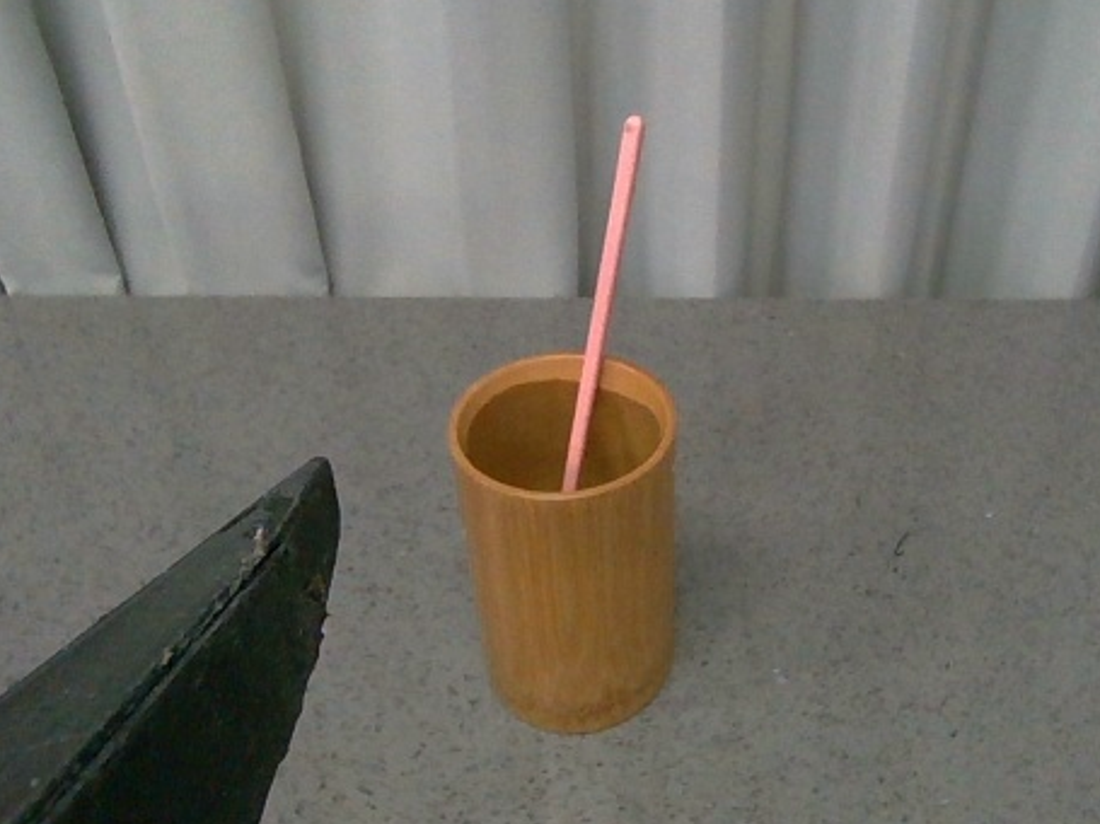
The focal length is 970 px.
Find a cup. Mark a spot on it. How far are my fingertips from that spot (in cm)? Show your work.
Where the fingertips would meet: at (711, 486), depth ≈ 10.0 cm
Cup: at (574, 566), depth ≈ 33.0 cm
Ahead = object depth - fingertip depth = 33.0 - 10.0 = 23.0 cm
Right of the fingertips ≈ -2.9 cm
Down from the fingertips ≈ 7.9 cm
Straight-line distance = √(ahead² + right² + down²) = √(23.0² + (-2.9)² + 7.9²) = 24.5 cm
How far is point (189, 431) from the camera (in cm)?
53.7
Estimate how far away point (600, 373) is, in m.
0.375
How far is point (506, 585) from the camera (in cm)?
34.1
